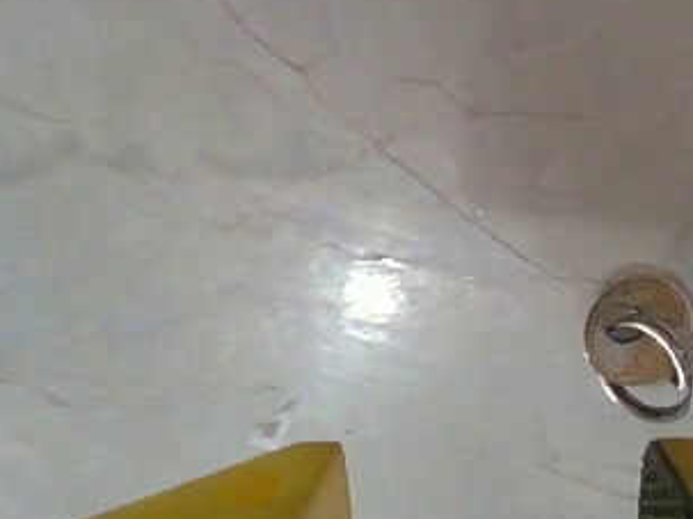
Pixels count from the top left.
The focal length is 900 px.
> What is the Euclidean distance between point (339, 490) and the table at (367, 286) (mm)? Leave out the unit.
44
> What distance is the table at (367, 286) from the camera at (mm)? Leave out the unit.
133
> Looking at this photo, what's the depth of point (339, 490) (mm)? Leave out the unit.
94
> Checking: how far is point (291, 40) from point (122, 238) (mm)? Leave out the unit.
44
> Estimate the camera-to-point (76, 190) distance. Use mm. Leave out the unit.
144
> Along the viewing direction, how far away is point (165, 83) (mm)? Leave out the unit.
131
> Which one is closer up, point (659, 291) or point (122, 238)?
point (659, 291)
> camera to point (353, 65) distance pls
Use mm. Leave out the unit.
120
